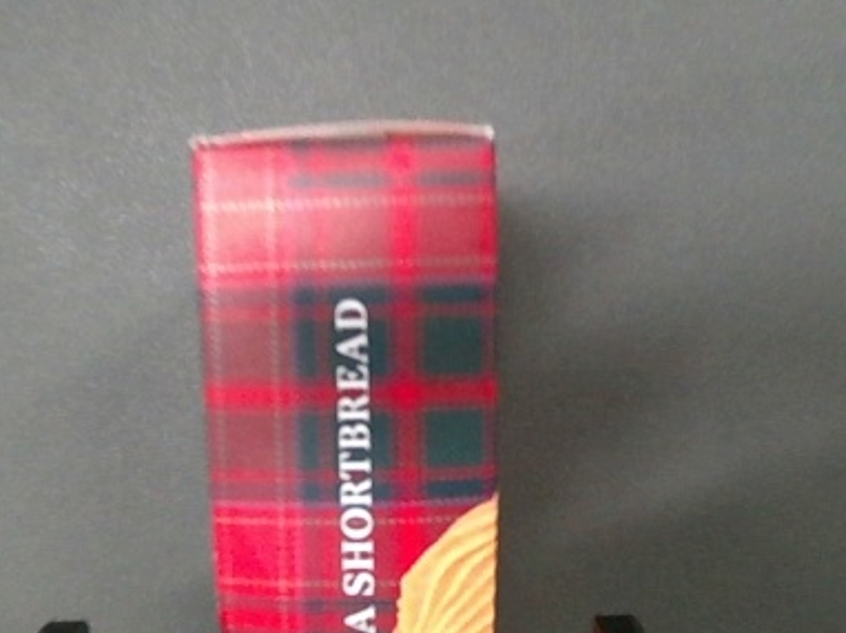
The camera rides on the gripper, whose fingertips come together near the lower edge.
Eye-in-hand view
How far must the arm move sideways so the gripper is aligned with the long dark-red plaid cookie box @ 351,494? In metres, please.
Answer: right 0.005
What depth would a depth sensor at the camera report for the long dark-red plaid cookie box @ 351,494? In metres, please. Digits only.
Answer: 0.112
